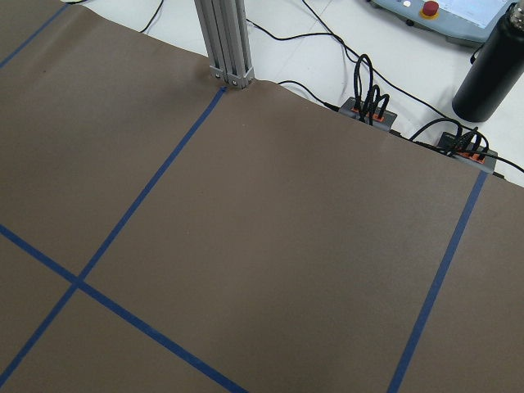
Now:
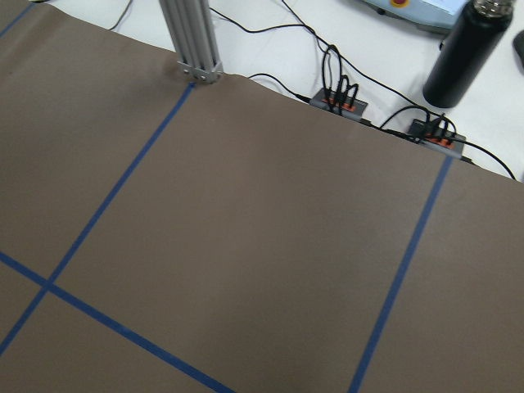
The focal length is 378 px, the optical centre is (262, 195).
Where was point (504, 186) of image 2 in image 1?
out of view
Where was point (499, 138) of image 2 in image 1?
out of view
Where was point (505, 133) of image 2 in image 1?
out of view
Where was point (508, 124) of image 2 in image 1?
out of view
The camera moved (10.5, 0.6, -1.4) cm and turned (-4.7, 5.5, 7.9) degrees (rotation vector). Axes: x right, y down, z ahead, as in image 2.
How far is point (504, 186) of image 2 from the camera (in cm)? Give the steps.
In image 1: out of view, so can't triangulate
Depth: about 50.2 cm
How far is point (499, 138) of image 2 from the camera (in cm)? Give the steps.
In image 1: out of view, so can't triangulate
Depth: about 58.3 cm
